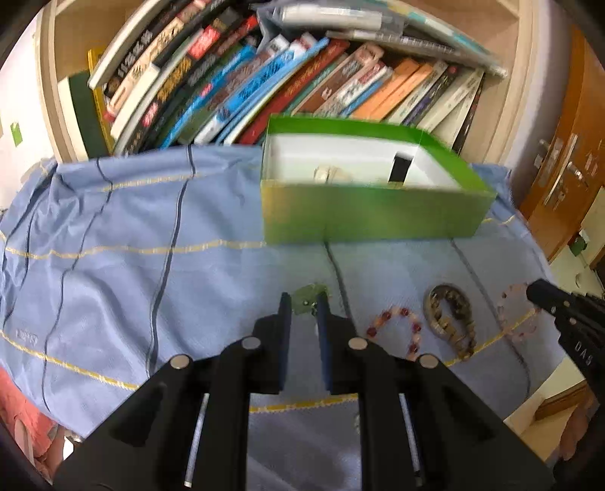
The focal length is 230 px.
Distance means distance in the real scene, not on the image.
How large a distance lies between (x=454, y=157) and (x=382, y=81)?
16.3 centimetres

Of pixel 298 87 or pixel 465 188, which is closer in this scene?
pixel 465 188

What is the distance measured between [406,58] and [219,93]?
314mm

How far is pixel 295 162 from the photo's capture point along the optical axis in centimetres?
35.6

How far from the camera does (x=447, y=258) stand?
0.763 feet

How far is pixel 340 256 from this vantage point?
0.227 m

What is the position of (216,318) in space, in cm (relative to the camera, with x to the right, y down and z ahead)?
(-7.0, 6.4, 17.3)

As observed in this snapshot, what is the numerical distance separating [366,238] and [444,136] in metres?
0.328

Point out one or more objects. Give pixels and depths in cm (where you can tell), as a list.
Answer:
- red bead bracelet (397,329)
- blue cloth (151,234): 23.5 cm
- pink bead bracelet (516,314)
- green box (374,212): 21.2 cm
- brown bracelet (452,317)
- bookshelf (265,76): 27.9 cm

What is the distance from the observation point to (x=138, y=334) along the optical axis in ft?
0.485

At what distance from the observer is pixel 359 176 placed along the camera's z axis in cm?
33.7

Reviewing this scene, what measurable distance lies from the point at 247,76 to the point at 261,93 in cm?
3.6

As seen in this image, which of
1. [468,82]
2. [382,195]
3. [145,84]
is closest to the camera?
[382,195]

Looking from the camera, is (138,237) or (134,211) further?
(134,211)

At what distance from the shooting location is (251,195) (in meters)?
0.290

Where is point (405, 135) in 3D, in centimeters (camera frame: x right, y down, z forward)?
(18.2, -18.5, 35.4)

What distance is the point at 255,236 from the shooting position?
241 mm

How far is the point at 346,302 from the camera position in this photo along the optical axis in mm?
193
